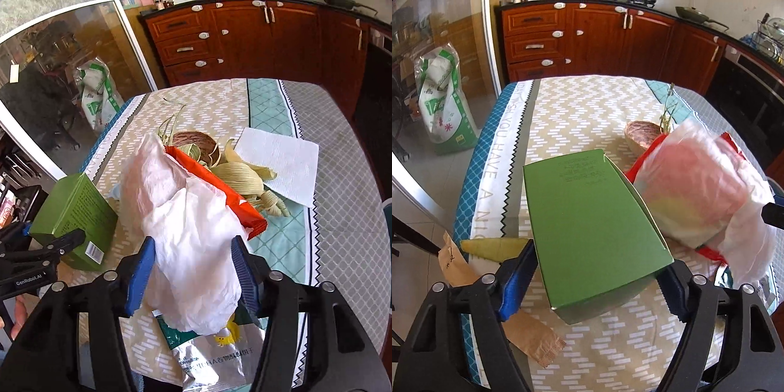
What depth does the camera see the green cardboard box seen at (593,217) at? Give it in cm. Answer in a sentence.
The green cardboard box seen at (593,217) lies at roughly 9.6 cm from the camera.
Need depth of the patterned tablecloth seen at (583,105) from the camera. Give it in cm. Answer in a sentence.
The depth at the patterned tablecloth seen at (583,105) is 32.5 cm.
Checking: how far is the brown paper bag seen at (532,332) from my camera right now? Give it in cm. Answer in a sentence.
The depth at the brown paper bag seen at (532,332) is 13.5 cm.
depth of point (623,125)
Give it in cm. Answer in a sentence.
Point (623,125) is at a depth of 30.2 cm.
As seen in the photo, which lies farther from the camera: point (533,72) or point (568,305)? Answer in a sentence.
Of point (533,72) and point (568,305), the camera is farther from point (533,72).
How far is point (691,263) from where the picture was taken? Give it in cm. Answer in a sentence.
The distance between the lens and point (691,263) is 18.1 cm.
